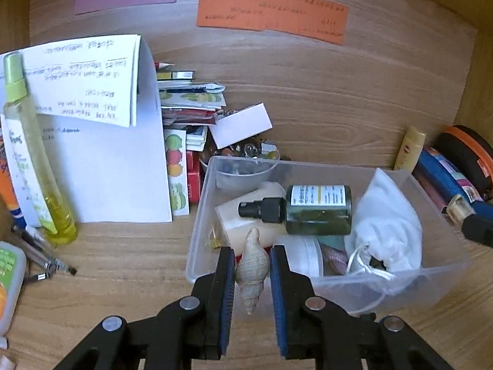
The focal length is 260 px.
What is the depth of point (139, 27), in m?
0.263
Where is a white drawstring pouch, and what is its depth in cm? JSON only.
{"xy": [387, 231], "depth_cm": 18.7}
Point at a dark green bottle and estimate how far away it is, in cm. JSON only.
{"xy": [320, 210], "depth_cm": 18.7}
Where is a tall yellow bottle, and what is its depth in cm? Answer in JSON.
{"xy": [56, 218], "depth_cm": 22.1}
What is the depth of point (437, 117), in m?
0.415
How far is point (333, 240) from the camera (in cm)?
24.0
